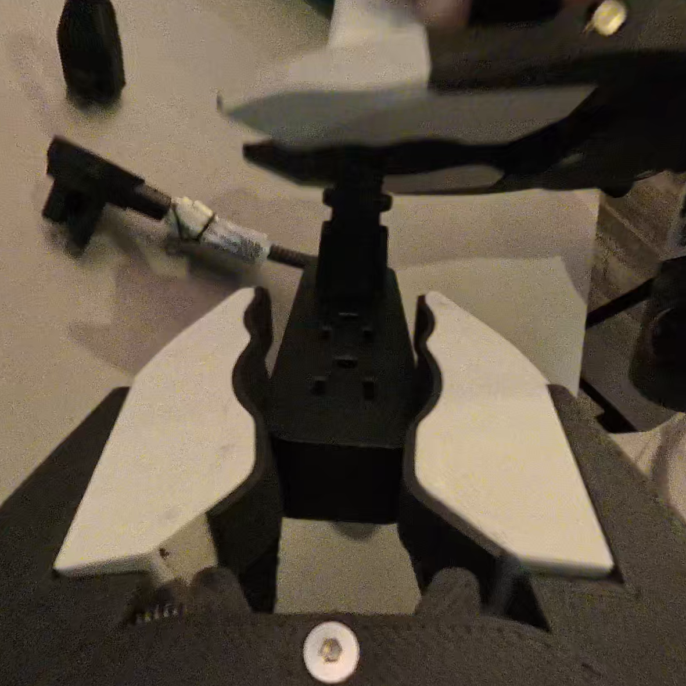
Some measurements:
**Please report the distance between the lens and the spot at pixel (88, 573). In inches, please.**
The depth is 2.5 in.

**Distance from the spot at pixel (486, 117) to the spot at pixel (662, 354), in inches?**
roughly 3.9 in

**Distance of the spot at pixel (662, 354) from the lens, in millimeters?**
The depth is 151 mm.

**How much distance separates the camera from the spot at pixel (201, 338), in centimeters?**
The spot at pixel (201, 338) sits about 10.6 cm away.

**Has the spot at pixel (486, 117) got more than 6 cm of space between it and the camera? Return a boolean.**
True

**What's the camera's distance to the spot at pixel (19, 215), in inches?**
I'd say 8.7 in.

